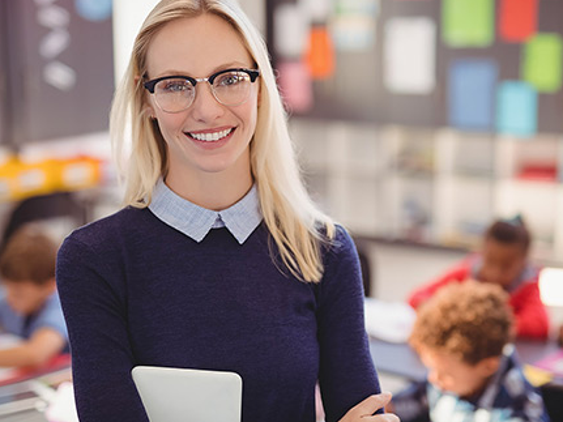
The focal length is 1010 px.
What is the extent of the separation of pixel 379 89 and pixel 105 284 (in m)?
5.97

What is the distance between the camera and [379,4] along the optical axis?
7153 mm

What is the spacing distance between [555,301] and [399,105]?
1.90 m

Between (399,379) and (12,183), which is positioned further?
(12,183)

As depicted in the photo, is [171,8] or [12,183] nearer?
[171,8]

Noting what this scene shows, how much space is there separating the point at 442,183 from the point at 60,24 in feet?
9.15

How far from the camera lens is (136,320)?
1.44 metres

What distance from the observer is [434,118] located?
7.00m

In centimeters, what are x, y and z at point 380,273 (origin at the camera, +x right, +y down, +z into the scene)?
(66, 42, 667)

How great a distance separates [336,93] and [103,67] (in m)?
1.74

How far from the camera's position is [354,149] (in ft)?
24.8

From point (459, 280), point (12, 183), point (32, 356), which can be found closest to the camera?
point (32, 356)

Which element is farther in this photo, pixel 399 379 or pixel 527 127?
pixel 527 127

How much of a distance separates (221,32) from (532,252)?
18.3 ft

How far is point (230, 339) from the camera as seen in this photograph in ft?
4.79

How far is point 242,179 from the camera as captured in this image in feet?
5.13

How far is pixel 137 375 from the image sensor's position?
1.44 m

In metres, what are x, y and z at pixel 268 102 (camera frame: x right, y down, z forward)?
(-0.02, -0.17, 1.54)

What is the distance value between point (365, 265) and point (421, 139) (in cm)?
358

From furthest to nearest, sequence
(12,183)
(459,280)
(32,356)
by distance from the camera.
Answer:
1. (12,183)
2. (459,280)
3. (32,356)

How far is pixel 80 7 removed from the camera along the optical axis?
6578 mm

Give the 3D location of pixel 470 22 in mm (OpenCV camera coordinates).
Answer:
(1264, -1255, 6750)

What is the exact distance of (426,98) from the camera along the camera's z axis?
7.02 meters
